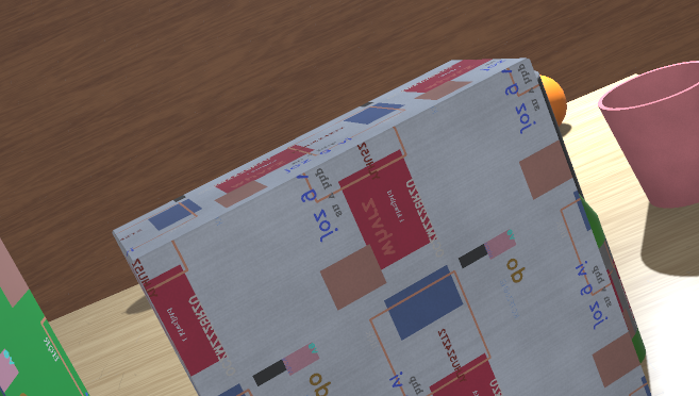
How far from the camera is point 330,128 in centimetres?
37.2

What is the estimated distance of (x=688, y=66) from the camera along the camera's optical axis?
624 mm

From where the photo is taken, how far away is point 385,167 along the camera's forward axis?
1.078 ft

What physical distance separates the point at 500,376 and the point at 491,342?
15mm

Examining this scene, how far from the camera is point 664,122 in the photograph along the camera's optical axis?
1.902ft

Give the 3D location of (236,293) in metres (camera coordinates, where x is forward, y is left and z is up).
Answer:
(0.315, 0.039, -0.033)

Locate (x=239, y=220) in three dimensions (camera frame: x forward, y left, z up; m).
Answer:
(0.312, 0.038, -0.008)

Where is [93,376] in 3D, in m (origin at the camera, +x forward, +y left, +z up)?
(0.773, 0.217, -0.151)

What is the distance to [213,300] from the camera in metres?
0.313

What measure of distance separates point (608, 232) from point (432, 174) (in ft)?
1.049

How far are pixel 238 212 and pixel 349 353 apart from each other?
6.8 centimetres

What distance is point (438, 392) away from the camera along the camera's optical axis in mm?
348

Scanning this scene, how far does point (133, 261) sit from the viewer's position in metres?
0.302

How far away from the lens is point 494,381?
0.356 metres

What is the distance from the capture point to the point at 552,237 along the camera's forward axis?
1.171 feet
